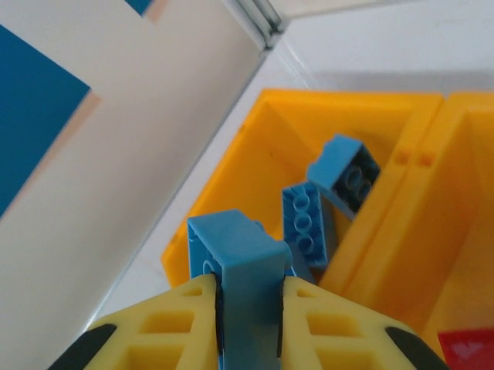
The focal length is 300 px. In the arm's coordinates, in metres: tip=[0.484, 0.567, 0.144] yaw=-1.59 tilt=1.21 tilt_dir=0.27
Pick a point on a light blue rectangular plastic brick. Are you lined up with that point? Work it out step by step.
Light blue rectangular plastic brick: at (238, 258)
Spot straight below the gripper: (249, 293)
Error right in the picture ~ 0.009 m (as if seen from straight overhead; perspective puts the point's pixel left of the landing spot)
Error up in the picture ~ 0.002 m
Picture right, in the arm's axes = (cos(yaw), sin(yaw)) = (cos(-1.59), sin(-1.59)) = (-0.019, -1.000)
Picture up, in the arm's axes = (-sin(yaw), cos(yaw)) = (1.000, -0.019)
Move = error right * picture right + error up * picture up = 0.009 * (-0.019, -1.000) + 0.002 * (1.000, -0.019) = (0.002, -0.009) m
Goal = tip + move = (0.484, 0.567) + (0.002, -0.009) = (0.486, 0.558) m
Length of the move = sqrt(0.002**2 + (-0.009)**2) = 0.009 m
Lined up (within 0.02 m)? 0.009 < 0.02, so yes
